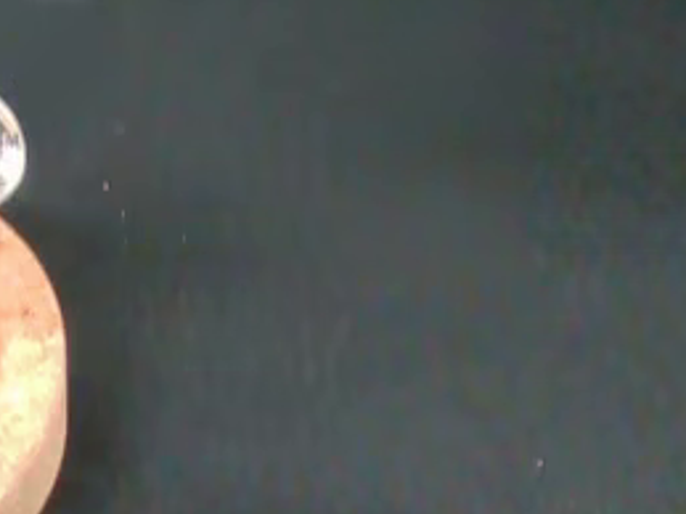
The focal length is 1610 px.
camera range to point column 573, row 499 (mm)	319
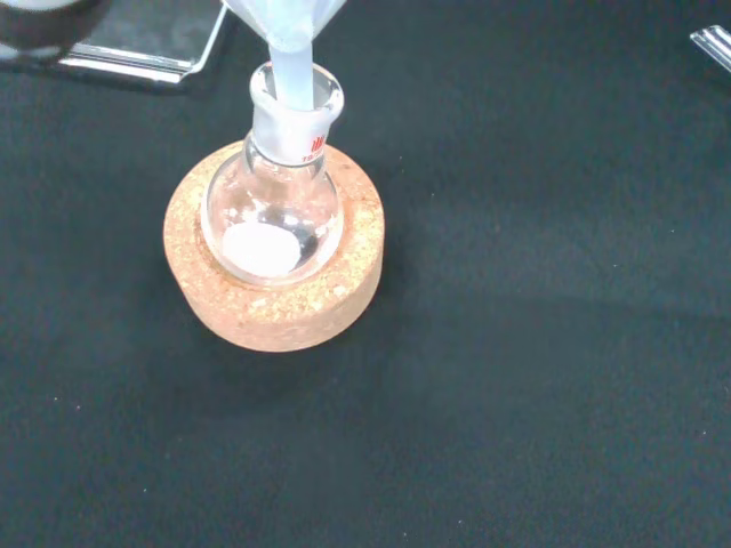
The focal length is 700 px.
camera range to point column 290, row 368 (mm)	258
